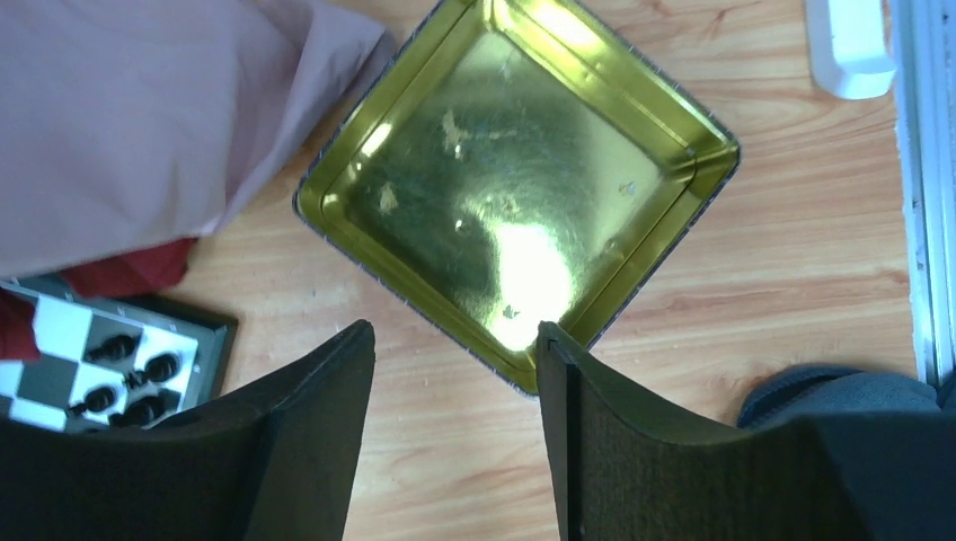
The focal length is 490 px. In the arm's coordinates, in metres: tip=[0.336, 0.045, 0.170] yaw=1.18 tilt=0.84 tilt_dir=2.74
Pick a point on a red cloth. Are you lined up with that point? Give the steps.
Red cloth: pixel (144, 271)
Spot straight below the gripper: (463, 293)
Error right in the image ≈ -0.173 m
Error up in the image ≈ 0.015 m
Image right, in the arm's axes = (cos(yaw), sin(yaw)) = (cos(1.18), sin(1.18)) = (0.381, 0.925)
Image up, in the arm's axes = (-sin(yaw), cos(yaw)) = (-0.925, 0.381)
Move = error right × image right + error up × image up = -0.173 × (0.381, 0.925) + 0.015 × (-0.925, 0.381) = (-0.080, -0.154) m
Goal = tip + move = (0.336, 0.045) + (-0.080, -0.154) = (0.256, -0.109) m
Length of the move = √((-0.080)² + (-0.154)²) = 0.174 m
Lined up (within 0.02 m)? 0.174 ≥ 0.02, so no
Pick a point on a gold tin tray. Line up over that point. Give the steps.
Gold tin tray: pixel (522, 168)
Spot straight below the gripper: (463, 293)
Error right in the image ≈ 0.036 m
Error up in the image ≈ 0.075 m
Image right, in the arm's axes = (cos(yaw), sin(yaw)) = (cos(1.18), sin(1.18)) = (0.381, 0.925)
Image up, in the arm's axes = (-sin(yaw), cos(yaw)) = (-0.925, 0.381)
Move = error right × image right + error up × image up = 0.036 × (0.381, 0.925) + 0.075 × (-0.925, 0.381) = (-0.056, 0.062) m
Goal = tip + move = (0.336, 0.045) + (-0.056, 0.062) = (0.280, 0.107) m
Length of the move = √((-0.056)² + 0.062²) = 0.084 m
Lined up before the move (within 0.02 m)? 0.084 ≥ 0.02, so no
